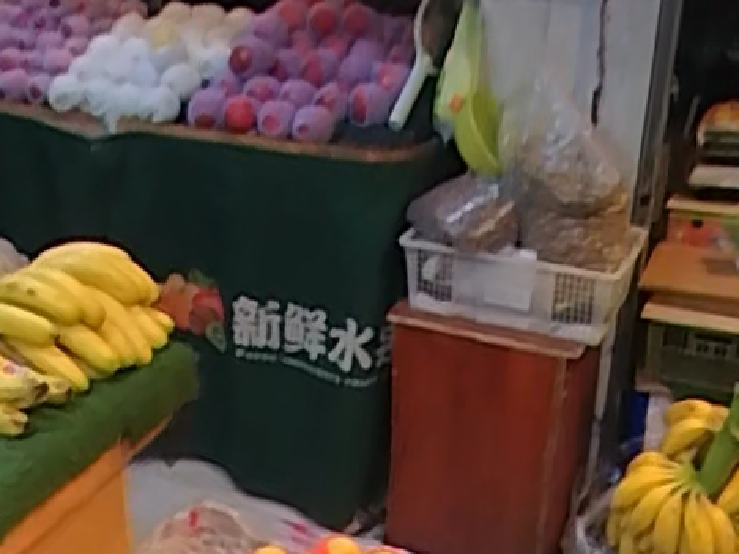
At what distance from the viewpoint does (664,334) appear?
2.224 meters

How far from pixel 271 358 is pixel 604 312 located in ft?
3.199

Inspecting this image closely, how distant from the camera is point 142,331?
147.8cm

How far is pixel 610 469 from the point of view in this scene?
2328 millimetres

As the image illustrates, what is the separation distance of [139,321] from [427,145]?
1.284 meters

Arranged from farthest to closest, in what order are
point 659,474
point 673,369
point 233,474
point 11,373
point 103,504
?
point 233,474, point 673,369, point 659,474, point 103,504, point 11,373

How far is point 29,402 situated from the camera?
1.262m

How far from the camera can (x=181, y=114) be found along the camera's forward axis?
2857 mm

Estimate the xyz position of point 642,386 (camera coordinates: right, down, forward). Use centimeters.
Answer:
(62.6, 25.1, 232.1)

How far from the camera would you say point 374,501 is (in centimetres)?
246.6

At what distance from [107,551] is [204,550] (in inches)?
6.38

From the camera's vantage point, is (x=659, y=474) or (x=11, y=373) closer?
(x=11, y=373)

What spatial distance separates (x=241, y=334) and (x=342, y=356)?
317 millimetres

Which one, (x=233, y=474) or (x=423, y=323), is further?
(x=233, y=474)

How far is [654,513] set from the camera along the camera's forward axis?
6.597 feet

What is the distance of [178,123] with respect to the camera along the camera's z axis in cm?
280.1

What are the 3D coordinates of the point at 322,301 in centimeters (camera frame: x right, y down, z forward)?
(-11.8, 6.1, 252.1)

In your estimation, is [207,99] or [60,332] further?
[207,99]

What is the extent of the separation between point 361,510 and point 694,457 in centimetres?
85.9

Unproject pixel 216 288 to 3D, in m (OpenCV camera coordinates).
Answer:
(-0.402, 0.031, 2.654)

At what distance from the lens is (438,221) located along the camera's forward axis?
7.538 feet

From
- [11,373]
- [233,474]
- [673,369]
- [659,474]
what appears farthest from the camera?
[233,474]

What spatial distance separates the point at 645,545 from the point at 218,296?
1.244 metres
